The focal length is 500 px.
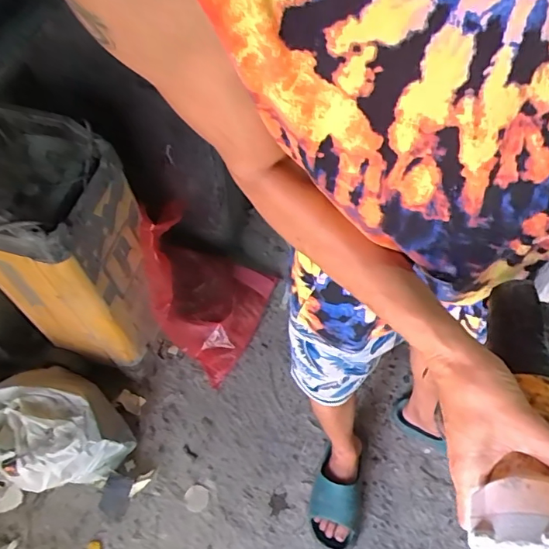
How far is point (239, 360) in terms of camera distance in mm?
1336

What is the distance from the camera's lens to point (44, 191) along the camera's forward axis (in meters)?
0.941

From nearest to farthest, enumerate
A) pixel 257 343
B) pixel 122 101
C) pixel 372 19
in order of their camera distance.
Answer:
1. pixel 372 19
2. pixel 122 101
3. pixel 257 343

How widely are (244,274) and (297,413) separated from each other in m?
0.419

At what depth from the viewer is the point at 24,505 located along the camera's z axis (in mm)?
1089

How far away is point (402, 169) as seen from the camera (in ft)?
1.010

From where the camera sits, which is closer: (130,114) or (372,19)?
(372,19)

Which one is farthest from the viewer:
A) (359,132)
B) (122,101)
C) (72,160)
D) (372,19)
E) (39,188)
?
(122,101)

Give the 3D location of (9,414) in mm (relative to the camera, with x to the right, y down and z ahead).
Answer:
(-532, 281, 1013)

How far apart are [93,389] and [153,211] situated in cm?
44.0

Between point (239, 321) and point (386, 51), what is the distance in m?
1.165

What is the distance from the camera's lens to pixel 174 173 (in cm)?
127.0

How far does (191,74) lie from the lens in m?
0.279

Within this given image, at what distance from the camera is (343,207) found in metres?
0.355

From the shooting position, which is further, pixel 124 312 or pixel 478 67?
pixel 124 312

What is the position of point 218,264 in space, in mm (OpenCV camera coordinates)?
(-153, -26, 1371)

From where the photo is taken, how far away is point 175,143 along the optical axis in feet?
4.119

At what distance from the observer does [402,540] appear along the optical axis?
108.7cm

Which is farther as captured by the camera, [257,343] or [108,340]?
[257,343]

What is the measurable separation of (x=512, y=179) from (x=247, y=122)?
177mm

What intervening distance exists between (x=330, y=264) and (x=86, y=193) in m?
0.743

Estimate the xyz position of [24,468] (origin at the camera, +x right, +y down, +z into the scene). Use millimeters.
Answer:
(-497, 386, 1003)

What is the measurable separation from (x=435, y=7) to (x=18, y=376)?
1.127 metres
